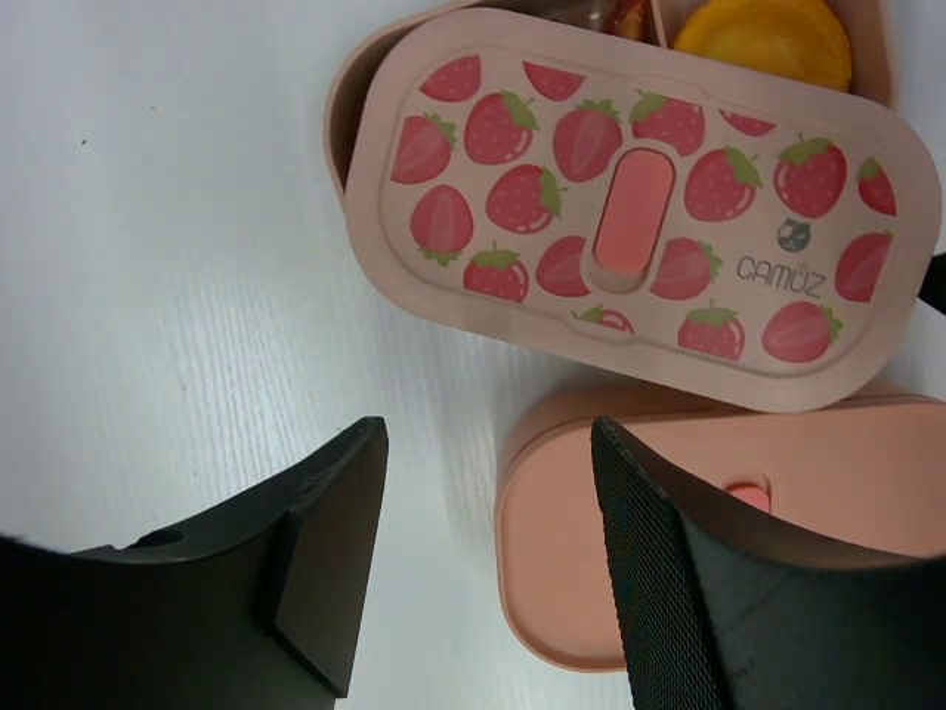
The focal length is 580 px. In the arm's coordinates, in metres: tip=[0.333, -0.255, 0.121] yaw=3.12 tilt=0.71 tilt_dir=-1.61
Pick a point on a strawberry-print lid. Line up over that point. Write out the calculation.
Strawberry-print lid: at (688, 222)
Spot straight below the gripper: (483, 361)
Error right in the image ≈ 0.066 m
Error up in the image ≈ 0.055 m
Image right, in the arm's axes = (cos(yaw), sin(yaw)) = (cos(3.12), sin(3.12)) = (-1.000, 0.022)
Image up, in the arm's axes = (-sin(yaw), cos(yaw)) = (-0.022, -1.000)
Move = error right × image right + error up × image up = 0.066 × (-1.000, 0.022) + 0.055 × (-0.022, -1.000) = (-0.067, -0.054) m
New position = tip + move = (0.333, -0.255) + (-0.067, -0.054) = (0.266, -0.309) m
Distance to move = √((-0.067)² + (-0.054)²) = 0.086 m
Lined up before moving (within 0.02 m)? 0.086 ≥ 0.02, so no
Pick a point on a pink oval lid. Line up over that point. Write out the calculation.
Pink oval lid: at (875, 496)
Spot straight below the gripper: (483, 361)
Error right in the image ≈ 0.145 m
Error up in the image ≈ -0.043 m
Image right, in the arm's axes = (cos(yaw), sin(yaw)) = (cos(3.12), sin(3.12)) = (-1.000, 0.022)
Image up, in the arm's axes = (-sin(yaw), cos(yaw)) = (-0.022, -1.000)
Move = error right × image right + error up × image up = 0.145 × (-1.000, 0.022) + (-0.043) × (-0.022, -1.000) = (-0.144, 0.046) m
New position = tip + move = (0.333, -0.255) + (-0.144, 0.046) = (0.189, -0.209) m
Distance to move = √((-0.144)² + 0.046²) = 0.151 m
Lined up before moving (within 0.02 m)? 0.151 ≥ 0.02, so no
